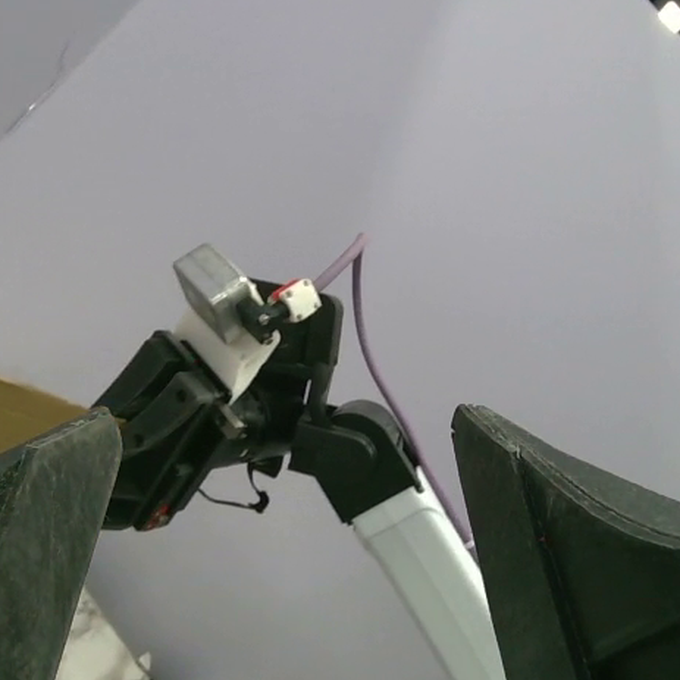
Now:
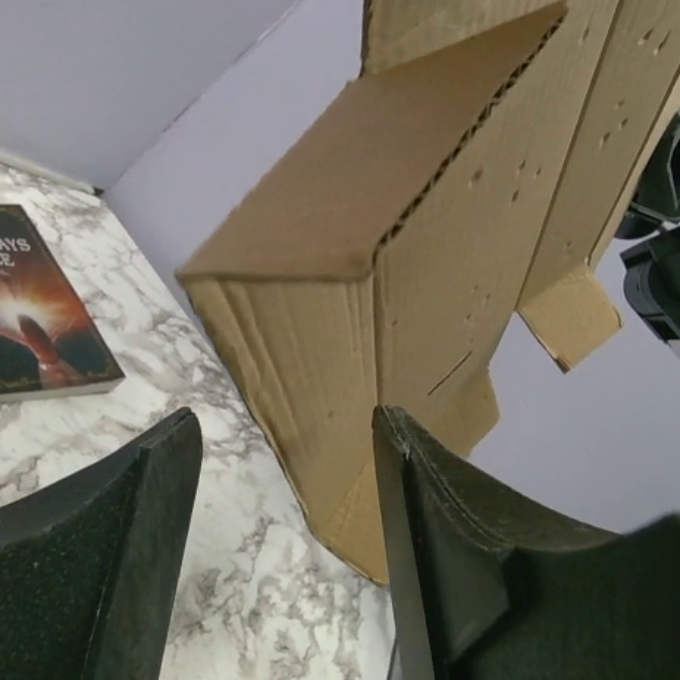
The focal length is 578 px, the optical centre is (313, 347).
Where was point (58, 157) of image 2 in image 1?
out of view
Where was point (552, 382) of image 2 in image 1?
hidden
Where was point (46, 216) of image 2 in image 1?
out of view
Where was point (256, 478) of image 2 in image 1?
out of view
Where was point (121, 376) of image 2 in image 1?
out of view
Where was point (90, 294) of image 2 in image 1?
out of view
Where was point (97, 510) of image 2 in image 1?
on the gripper
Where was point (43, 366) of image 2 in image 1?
out of view
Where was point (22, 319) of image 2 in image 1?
out of view
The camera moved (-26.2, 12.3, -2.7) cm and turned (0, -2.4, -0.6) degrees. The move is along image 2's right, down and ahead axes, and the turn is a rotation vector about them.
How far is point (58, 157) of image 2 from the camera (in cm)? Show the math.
Match in image 1: out of view, so can't triangulate
Depth ~ 75.7 cm
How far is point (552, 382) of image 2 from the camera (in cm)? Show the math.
Match in image 1: hidden, so can't triangulate
Depth ~ 73.3 cm
